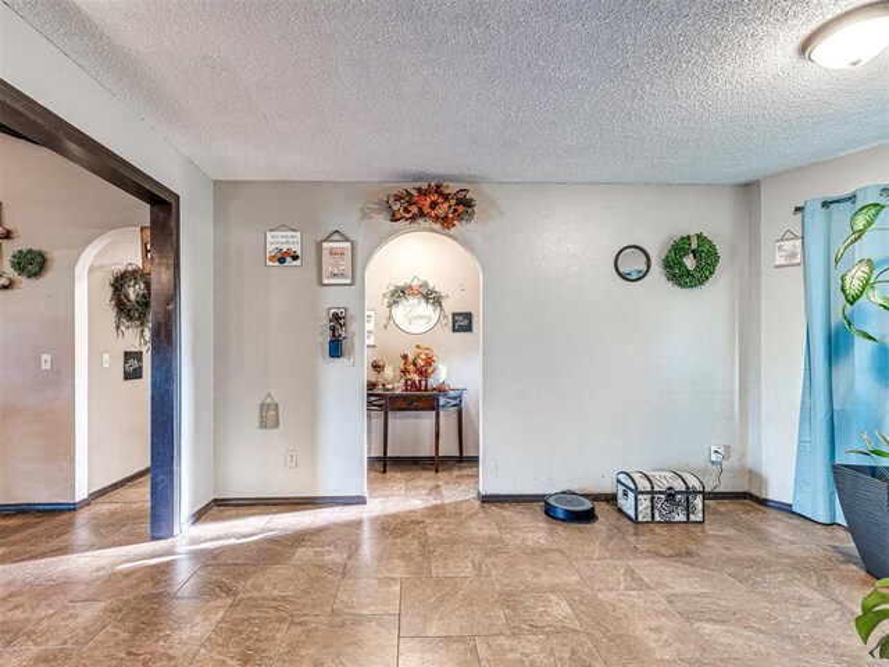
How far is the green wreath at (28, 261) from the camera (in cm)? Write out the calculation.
Opposite edges: (9, 262), (47, 262)
True size ≈ 27.0 cm
Size in pixels = 47 - 9 = 38 px
Focal length ≈ 470 px
Depth = focal length · true size / size in pixels = 470 · 27.0 / 38 = 333.9 cm
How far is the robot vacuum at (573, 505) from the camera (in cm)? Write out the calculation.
Opposite edges: (543, 505), (595, 509)
True size ≈ 34.3 cm
Size in pixels = √((595 - 543)² + (509 - 505)²) = 52 px
Depth = focal length · true size / size in pixels = 470 · 34.3 / 52 = 310.0 cm
